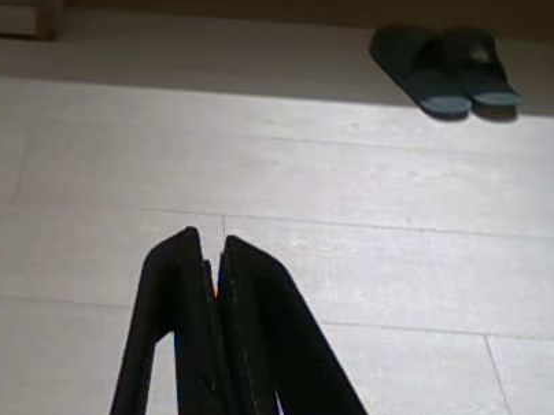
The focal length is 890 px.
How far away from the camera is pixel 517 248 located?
1.258m

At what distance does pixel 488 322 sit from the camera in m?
1.131

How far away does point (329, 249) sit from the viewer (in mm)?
1196

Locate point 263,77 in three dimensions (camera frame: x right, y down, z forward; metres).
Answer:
(-0.027, -0.216, 1.527)

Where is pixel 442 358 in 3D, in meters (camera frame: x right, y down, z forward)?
(0.191, 0.179, 1.069)

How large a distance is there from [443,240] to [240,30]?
1.992ft

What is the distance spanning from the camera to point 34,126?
4.307 ft

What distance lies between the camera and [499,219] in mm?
1304

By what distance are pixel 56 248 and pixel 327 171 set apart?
0.429 meters

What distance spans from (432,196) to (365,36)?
1.562 ft

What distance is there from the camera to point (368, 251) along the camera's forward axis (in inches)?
47.37

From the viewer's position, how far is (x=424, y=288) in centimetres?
116.5

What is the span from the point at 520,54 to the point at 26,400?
116.2 centimetres

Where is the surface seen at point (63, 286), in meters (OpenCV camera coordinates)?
(-0.260, 0.096, 1.054)

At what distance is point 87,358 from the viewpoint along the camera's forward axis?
38.24 inches

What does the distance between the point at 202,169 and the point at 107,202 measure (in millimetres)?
160

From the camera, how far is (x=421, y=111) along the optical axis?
4.953 feet
